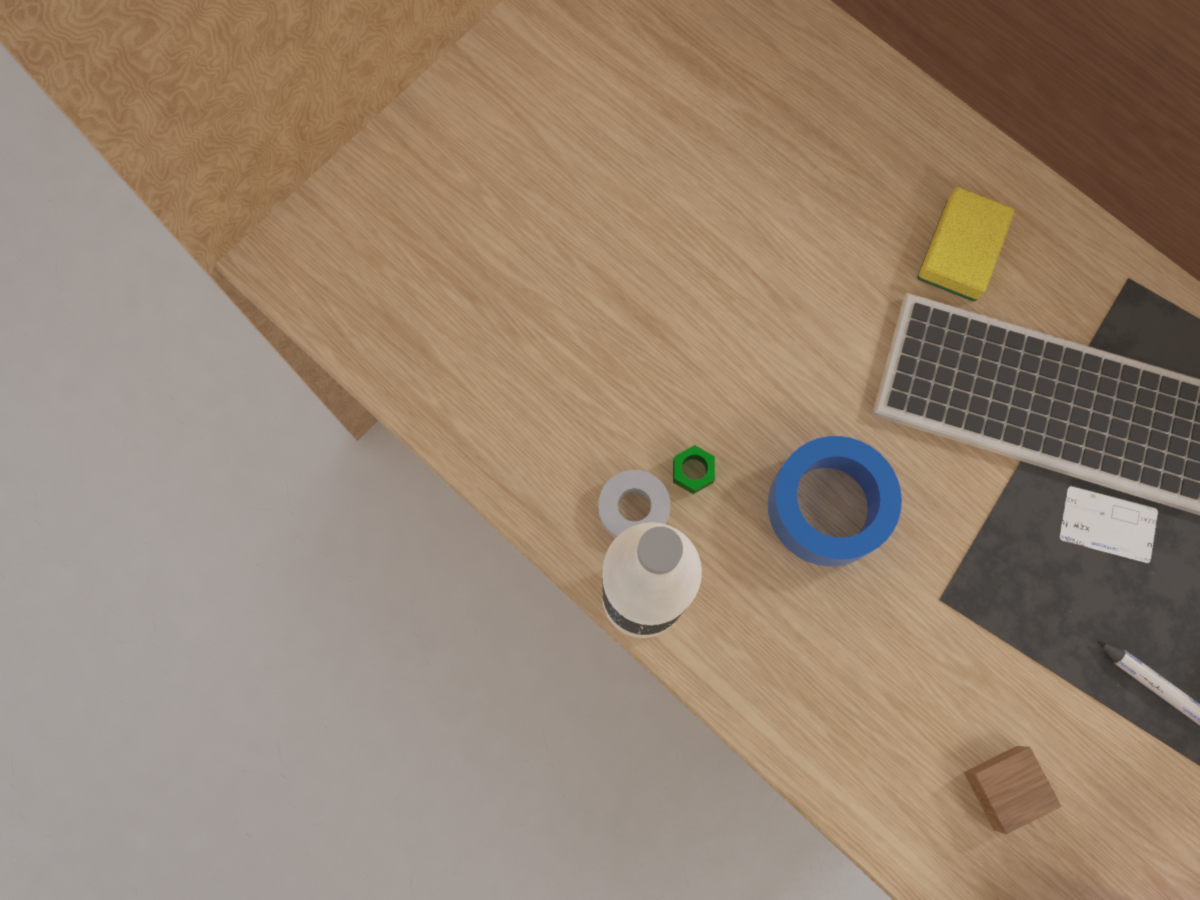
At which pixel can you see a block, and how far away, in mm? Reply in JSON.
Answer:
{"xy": [1012, 789], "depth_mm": 922}

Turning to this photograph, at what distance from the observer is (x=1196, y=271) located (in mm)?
1430

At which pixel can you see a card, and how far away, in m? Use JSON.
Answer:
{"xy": [1108, 524], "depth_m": 1.007}

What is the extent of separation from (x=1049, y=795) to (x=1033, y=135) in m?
0.932

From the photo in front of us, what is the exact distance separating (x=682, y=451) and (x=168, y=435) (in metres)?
1.079

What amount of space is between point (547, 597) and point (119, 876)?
2.482 ft

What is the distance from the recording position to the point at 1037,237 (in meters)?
1.082

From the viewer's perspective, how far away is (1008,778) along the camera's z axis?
0.924 m

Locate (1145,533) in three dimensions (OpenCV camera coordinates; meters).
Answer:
(0.518, 0.079, 1.005)

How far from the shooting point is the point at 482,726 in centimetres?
163.0

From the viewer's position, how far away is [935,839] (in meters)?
0.941

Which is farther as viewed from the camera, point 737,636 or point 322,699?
point 322,699

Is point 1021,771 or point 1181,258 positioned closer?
point 1021,771

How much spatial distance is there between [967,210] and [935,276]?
76 mm

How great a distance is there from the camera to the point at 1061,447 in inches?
39.71

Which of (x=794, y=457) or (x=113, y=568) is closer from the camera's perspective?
(x=794, y=457)

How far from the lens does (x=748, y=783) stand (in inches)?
63.37

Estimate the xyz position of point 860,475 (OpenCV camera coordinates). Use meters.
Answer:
(0.246, 0.024, 0.999)

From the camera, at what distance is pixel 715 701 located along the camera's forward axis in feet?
3.183
